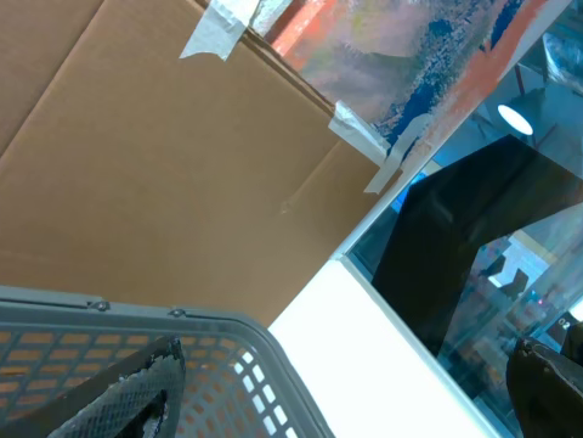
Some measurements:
In this image, is the grey basket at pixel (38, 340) less than 30 in from the tips of the fingers?
Yes.
